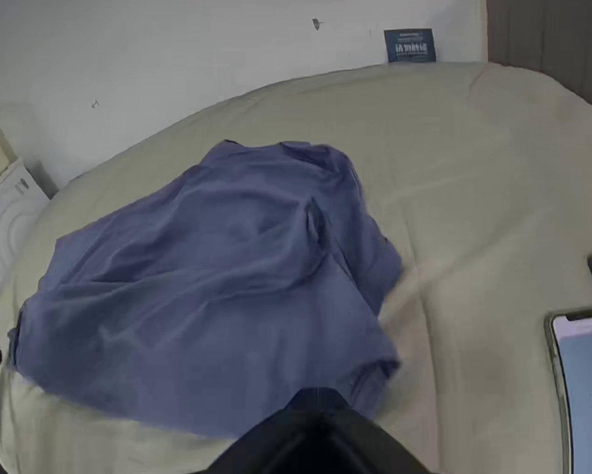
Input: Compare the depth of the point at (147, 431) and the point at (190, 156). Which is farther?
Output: The farther one is the point at (190, 156).
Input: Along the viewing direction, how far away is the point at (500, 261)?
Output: Maybe 6.6 in.
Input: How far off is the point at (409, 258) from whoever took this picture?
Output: Looks like 7.7 in.
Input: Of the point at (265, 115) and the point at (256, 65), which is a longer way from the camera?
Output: That's the point at (256, 65).
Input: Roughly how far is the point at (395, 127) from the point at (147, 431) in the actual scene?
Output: It comes to 17.9 in.
